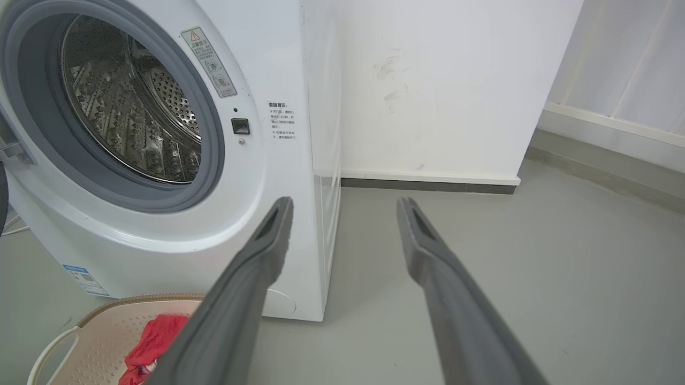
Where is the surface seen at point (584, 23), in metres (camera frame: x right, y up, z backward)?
(1.016, 0.691, -1.034)

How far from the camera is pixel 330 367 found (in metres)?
0.538

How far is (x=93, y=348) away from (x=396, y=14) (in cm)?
106.1

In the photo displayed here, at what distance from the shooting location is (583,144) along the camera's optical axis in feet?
4.163

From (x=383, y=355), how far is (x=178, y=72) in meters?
0.626

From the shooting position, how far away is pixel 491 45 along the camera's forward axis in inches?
30.37

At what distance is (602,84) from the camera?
3.631 ft

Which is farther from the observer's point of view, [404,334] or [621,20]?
[621,20]

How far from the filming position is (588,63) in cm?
109.7

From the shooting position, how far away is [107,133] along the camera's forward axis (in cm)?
60.8

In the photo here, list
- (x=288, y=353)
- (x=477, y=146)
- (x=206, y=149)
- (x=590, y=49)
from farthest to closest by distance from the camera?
(x=590, y=49), (x=477, y=146), (x=288, y=353), (x=206, y=149)

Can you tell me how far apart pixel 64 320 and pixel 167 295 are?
1.212 feet

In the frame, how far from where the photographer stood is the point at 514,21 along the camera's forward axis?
735 mm

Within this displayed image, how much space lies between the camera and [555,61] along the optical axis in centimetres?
77.9

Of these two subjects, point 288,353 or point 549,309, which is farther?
point 549,309

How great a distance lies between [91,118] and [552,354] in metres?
1.143

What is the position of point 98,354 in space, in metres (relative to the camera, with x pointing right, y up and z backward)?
(-0.464, -0.320, -0.477)

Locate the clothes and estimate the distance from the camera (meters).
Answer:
(155, 339), 0.465 meters
